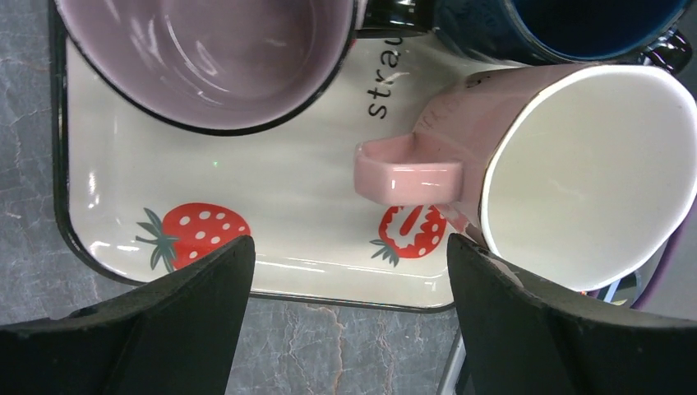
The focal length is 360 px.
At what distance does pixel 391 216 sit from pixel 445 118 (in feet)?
0.29

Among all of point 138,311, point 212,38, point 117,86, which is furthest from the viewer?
point 212,38

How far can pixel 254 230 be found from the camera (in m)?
0.22

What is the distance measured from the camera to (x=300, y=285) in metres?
0.24

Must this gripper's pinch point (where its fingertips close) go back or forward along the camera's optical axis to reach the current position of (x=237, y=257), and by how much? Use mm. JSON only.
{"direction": "back", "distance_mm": 23}

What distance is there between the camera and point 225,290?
113 millimetres

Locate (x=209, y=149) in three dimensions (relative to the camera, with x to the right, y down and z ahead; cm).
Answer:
(-8.3, -2.8, 20.2)

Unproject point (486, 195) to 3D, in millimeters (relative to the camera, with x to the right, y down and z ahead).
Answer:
(44, -1, 116)

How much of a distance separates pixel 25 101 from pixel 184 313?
179mm

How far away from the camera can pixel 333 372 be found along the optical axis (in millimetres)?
275

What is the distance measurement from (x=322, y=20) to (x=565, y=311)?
0.15 meters

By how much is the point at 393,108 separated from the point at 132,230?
6.70 inches

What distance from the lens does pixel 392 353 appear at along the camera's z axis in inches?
10.98

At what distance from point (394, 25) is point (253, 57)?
0.300 ft

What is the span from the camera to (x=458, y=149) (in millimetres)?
139

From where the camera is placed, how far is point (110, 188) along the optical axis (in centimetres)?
19.8

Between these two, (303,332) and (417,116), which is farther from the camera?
(303,332)

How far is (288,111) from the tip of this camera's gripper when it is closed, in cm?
6.0

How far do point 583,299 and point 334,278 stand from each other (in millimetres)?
174

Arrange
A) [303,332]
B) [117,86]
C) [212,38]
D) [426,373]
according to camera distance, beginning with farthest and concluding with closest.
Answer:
[426,373], [303,332], [212,38], [117,86]

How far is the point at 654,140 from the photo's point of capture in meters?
0.13

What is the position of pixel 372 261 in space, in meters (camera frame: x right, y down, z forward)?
(0.013, 0.042, 0.243)

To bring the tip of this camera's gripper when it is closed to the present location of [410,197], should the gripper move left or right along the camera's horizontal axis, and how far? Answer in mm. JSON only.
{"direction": "right", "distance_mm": 22}

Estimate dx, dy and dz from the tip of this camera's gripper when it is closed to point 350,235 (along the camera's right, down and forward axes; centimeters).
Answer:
(0.0, 0.6, 8.5)

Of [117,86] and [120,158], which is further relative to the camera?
[120,158]

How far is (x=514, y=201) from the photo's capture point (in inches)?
6.38

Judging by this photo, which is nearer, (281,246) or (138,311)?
(138,311)
